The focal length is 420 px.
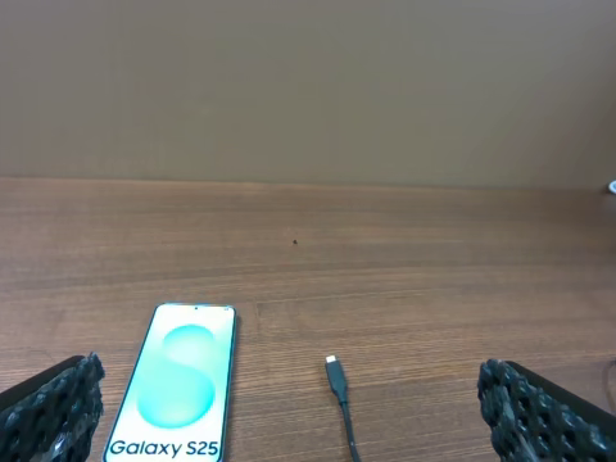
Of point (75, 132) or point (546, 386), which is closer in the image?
point (546, 386)

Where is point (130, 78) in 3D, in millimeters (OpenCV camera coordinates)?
(-221, -189, 511)

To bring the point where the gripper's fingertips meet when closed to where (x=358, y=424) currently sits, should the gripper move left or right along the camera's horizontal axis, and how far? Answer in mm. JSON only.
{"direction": "right", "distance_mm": 38}

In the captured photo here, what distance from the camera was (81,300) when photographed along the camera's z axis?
14.04 inches

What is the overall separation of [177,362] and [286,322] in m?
0.102

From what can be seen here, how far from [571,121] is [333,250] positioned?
52.1 cm

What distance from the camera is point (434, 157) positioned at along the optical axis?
682 mm

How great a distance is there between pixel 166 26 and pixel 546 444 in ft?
1.792

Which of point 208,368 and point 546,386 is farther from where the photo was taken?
point 208,368

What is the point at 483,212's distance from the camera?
25.29 inches

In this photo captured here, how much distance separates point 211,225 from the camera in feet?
1.635

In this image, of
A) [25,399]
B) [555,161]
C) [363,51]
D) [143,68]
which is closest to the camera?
[25,399]

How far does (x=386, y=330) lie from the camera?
0.377 m

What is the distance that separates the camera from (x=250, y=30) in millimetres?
518

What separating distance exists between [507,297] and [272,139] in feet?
1.198

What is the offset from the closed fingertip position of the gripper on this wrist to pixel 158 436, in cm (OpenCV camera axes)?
(-8.9, 9.3, 15.7)

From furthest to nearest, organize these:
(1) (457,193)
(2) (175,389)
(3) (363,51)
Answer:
1. (1) (457,193)
2. (3) (363,51)
3. (2) (175,389)

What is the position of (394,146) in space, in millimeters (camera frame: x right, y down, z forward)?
(135, -131, 654)

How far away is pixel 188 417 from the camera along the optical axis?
0.267 meters

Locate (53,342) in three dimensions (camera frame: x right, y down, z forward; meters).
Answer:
(-0.196, 0.085, 0.314)

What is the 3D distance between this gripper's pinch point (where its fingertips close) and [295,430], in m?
0.207

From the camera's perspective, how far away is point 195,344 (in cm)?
32.2

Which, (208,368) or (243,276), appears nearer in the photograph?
(208,368)

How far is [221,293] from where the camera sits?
1.282 feet

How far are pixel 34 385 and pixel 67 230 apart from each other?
0.432 meters

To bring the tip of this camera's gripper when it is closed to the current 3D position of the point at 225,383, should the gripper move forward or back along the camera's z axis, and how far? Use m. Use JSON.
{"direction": "forward", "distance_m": 0.199}

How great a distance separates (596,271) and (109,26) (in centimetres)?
66.2
